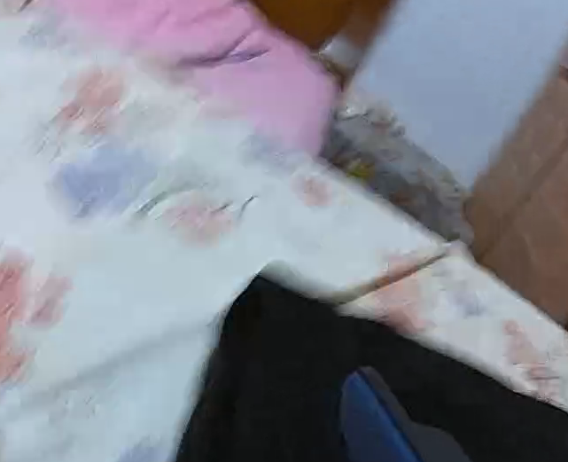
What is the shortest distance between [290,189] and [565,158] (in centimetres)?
122.3

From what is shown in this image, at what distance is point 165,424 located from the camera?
0.258 meters

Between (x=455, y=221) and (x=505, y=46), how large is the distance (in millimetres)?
681

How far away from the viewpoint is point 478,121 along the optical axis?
1887mm

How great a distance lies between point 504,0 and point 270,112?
45.96 inches

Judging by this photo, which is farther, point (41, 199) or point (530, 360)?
point (530, 360)

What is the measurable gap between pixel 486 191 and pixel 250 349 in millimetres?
1719

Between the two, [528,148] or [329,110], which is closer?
[329,110]

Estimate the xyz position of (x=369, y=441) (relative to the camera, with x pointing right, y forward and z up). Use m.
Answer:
(0.018, 0.103, -0.041)

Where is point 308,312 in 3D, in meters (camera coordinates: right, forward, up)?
(0.017, 0.352, -0.052)

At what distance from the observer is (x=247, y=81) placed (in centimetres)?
113.9

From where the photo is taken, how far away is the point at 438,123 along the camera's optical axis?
192.1cm

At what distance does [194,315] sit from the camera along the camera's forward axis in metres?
0.328

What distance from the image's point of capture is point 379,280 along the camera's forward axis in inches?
18.98

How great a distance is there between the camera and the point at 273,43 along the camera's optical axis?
1499 millimetres

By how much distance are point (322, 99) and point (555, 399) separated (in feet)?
3.423

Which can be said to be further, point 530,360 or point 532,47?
point 532,47

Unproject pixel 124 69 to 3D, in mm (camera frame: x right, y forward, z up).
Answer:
(-172, 574, 182)

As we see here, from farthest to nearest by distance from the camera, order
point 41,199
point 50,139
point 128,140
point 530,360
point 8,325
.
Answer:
point 530,360, point 128,140, point 50,139, point 41,199, point 8,325

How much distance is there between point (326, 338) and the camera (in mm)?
340

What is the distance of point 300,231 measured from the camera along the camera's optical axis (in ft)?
1.575

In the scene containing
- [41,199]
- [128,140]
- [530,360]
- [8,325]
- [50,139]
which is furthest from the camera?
[530,360]
